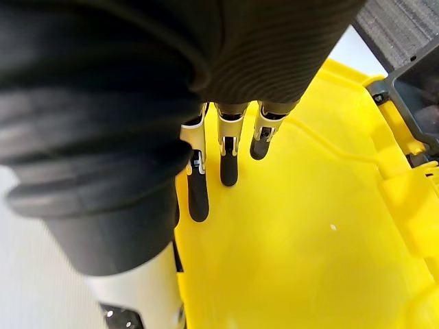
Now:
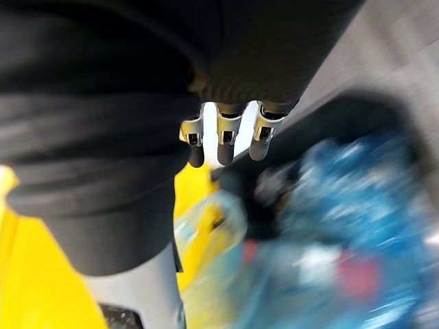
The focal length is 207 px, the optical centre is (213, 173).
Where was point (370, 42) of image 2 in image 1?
out of view
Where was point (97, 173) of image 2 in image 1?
on the gripper
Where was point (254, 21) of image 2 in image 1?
on the gripper
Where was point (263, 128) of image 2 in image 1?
on the gripper
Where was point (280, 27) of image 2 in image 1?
on the gripper
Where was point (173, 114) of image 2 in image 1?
on the gripper
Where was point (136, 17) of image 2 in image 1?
on the gripper
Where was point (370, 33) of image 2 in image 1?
out of view
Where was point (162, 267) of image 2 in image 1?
on the gripper
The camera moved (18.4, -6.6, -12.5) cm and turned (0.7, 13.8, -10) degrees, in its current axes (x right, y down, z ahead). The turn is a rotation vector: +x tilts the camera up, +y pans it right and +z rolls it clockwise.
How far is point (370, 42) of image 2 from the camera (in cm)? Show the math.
Match in image 1: out of view, so can't triangulate
Depth ≈ 57.0 cm
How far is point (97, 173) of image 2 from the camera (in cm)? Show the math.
Match in image 1: it moves with the camera, so can't triangulate
Depth ≈ 4.7 cm
